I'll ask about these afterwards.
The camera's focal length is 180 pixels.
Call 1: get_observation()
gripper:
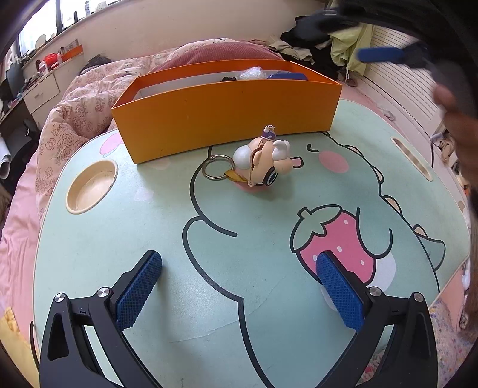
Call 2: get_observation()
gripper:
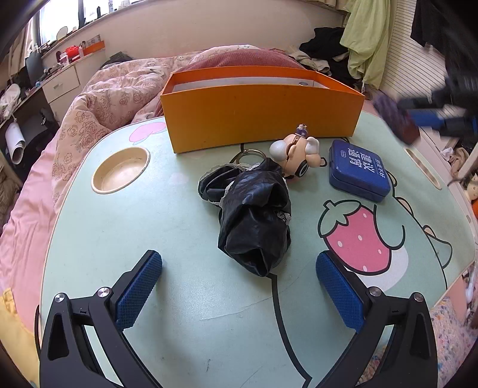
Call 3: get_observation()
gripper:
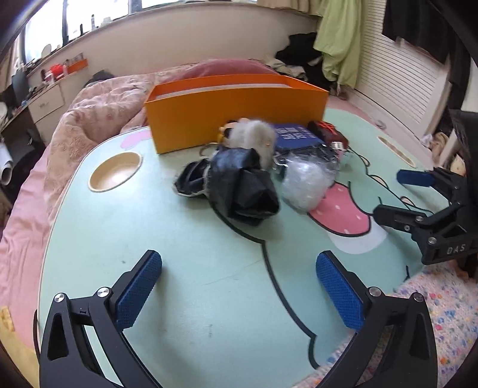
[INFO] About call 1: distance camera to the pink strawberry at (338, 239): 4.8 inches
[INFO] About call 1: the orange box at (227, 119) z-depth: 6.3 inches
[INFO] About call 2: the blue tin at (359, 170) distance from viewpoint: 5.6 inches
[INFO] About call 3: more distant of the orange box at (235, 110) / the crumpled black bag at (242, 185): The orange box
